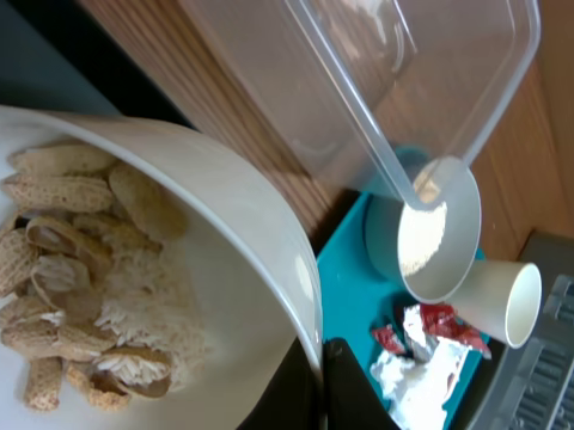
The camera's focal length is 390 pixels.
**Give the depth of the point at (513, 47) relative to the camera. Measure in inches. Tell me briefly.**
Estimated at 10.2 inches.

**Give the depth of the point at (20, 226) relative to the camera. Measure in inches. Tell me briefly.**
Estimated at 4.6 inches.

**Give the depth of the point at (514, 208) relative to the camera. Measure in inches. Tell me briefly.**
Estimated at 19.0 inches.

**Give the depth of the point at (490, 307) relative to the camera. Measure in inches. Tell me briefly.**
Estimated at 12.5 inches.

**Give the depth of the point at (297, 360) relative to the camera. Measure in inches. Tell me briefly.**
Estimated at 3.0 inches.

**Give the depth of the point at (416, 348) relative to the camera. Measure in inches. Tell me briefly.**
Estimated at 13.2 inches.

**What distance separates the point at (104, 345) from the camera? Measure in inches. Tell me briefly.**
Its depth is about 5.1 inches.

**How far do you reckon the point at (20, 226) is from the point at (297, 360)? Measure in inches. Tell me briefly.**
approx 3.6 inches

